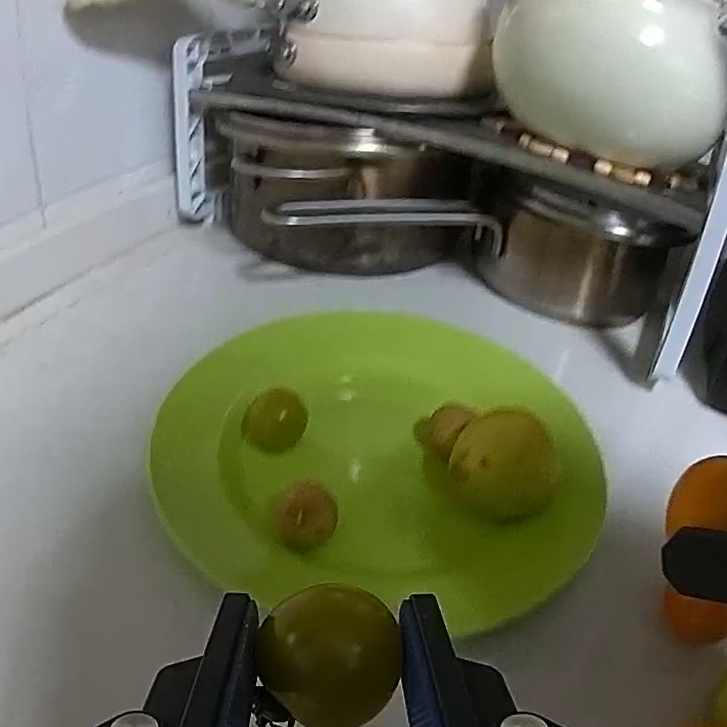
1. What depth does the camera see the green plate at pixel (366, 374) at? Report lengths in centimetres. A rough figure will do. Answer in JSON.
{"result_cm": 36}
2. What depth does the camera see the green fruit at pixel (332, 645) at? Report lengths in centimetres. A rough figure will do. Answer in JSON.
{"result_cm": 11}
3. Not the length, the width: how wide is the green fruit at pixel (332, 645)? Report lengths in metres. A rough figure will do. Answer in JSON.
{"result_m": 0.03}
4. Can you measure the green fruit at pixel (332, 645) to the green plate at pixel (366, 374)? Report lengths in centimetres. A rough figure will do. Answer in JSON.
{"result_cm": 26}
